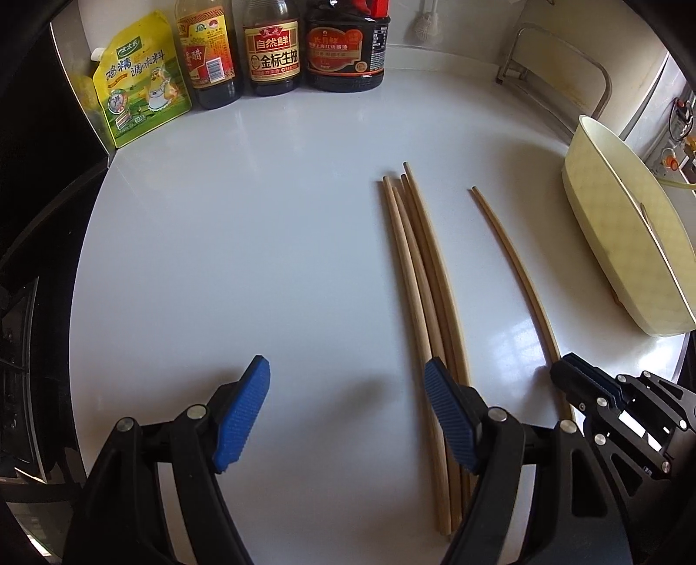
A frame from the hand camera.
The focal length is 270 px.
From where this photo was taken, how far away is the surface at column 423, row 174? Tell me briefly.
The surface at column 423, row 174 is at a depth of 19 centimetres.

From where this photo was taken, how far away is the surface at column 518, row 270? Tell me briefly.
The surface at column 518, row 270 is at a depth of 16 centimetres.

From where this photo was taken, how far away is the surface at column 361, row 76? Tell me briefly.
The surface at column 361, row 76 is at a depth of 23 centimetres.

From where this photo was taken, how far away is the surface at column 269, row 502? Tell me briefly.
The surface at column 269, row 502 is at a depth of 10 centimetres.

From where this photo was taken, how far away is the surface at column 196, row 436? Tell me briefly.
The surface at column 196, row 436 is at a depth of 6 centimetres.

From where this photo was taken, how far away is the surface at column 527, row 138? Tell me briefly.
The surface at column 527, row 138 is at a depth of 25 centimetres.

